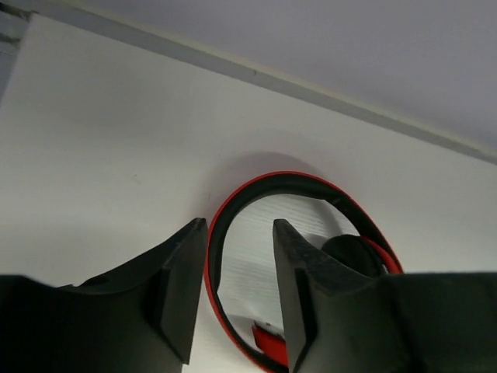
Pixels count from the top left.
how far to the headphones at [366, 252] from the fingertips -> 15.5cm
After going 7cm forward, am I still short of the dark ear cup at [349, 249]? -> No
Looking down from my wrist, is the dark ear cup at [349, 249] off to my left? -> No
